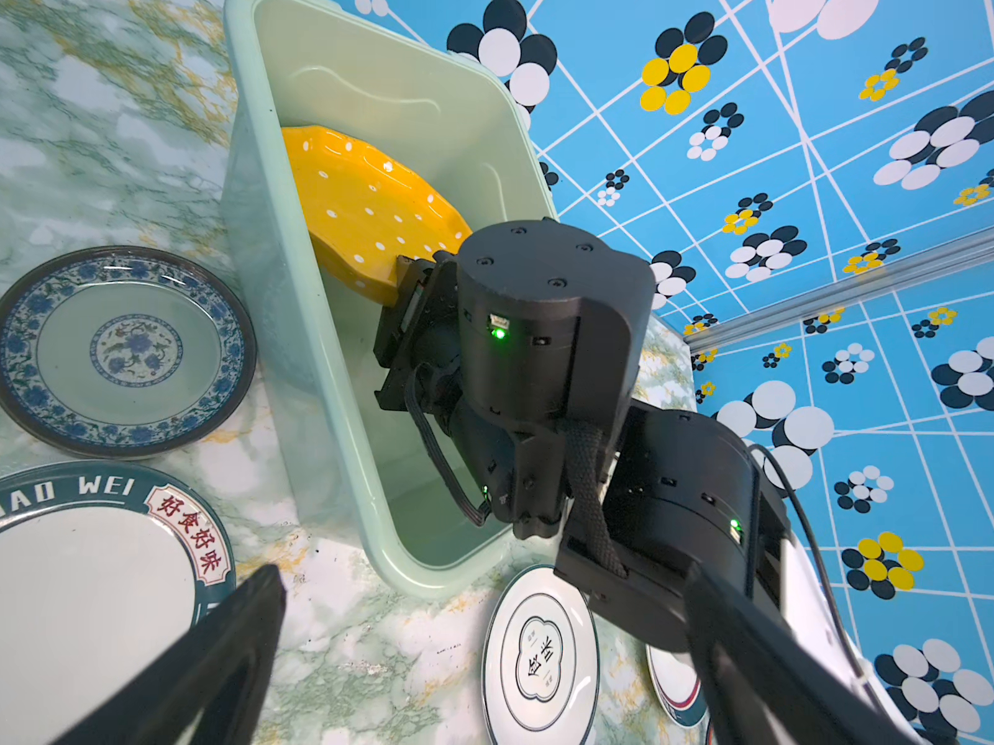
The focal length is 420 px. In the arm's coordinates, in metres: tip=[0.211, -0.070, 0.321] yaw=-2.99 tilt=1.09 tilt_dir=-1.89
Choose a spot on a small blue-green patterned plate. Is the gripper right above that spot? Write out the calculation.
Small blue-green patterned plate: at (118, 337)
Going straight down, the gripper lands at: (205, 568)
Error right in the image ≈ -0.093 m
Error up in the image ≈ 0.148 m
Image right, in the arm's axes = (cos(yaw), sin(yaw)) = (cos(-2.99), sin(-2.99)) = (-0.989, -0.151)
Image up, in the arm's axes = (-sin(yaw), cos(yaw)) = (0.151, -0.989)
Move = error right × image right + error up × image up = -0.093 × (-0.989, -0.151) + 0.148 × (0.151, -0.989) = (0.114, -0.132) m
Target = tip + move = (0.211, -0.070) + (0.114, -0.132) = (0.325, -0.202) m
Length of the move = √(0.114² + (-0.132)²) = 0.174 m
Lined up (within 0.02 m)? 0.174 ≥ 0.02, so no
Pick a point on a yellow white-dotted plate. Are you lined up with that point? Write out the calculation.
Yellow white-dotted plate: at (379, 215)
Going straight down, the gripper lands at: (205, 568)
Error right in the image ≈ 0.047 m
Error up in the image ≈ 0.254 m
Image right, in the arm's axes = (cos(yaw), sin(yaw)) = (cos(-2.99), sin(-2.99)) = (-0.989, -0.151)
Image up, in the arm's axes = (-sin(yaw), cos(yaw)) = (0.151, -0.989)
Move = error right × image right + error up × image up = 0.047 × (-0.989, -0.151) + 0.254 × (0.151, -0.989) = (-0.008, -0.258) m
Target = tip + move = (0.211, -0.070) + (-0.008, -0.258) = (0.203, -0.328) m
Length of the move = √((-0.008)² + (-0.258)²) = 0.258 m
Lined up (within 0.02 m)? 0.258 ≥ 0.02, so no
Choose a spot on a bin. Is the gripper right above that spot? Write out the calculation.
Bin: at (321, 68)
Going straight down, the gripper lands at: (205, 568)
Error right in the image ≈ -0.028 m (measured in the arm's xy plane; from this camera angle, the point appears right of the landing spot)
Error up in the image ≈ 0.325 m
Image right, in the arm's axes = (cos(yaw), sin(yaw)) = (cos(-2.99), sin(-2.99)) = (-0.989, -0.151)
Image up, in the arm's axes = (-sin(yaw), cos(yaw)) = (0.151, -0.989)
Move = error right × image right + error up × image up = -0.028 × (-0.989, -0.151) + 0.325 × (0.151, -0.989) = (0.077, -0.317) m
Target = tip + move = (0.211, -0.070) + (0.077, -0.317) = (0.288, -0.387) m
Length of the move = √(0.077² + (-0.317)²) = 0.326 m
Lined up (within 0.02 m)? 0.326 ≥ 0.02, so no
